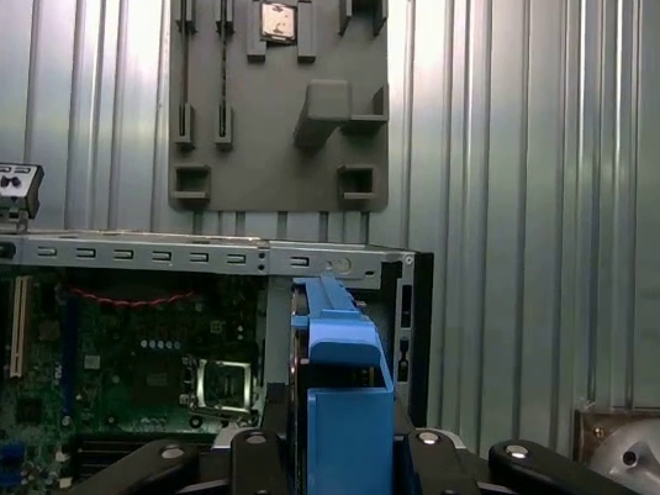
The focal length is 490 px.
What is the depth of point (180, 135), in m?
0.436
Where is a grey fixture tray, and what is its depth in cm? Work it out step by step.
Location: (281, 98)
Edges: (170, 96), (387, 96)
Size in the image = 387 - 170 = 217 px
Real size: about 19.8 cm
Depth = focal length * real size / size in the image = 490 * 19.8 / 217 = 44.7 cm
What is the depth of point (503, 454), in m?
0.101
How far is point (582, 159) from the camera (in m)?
0.494
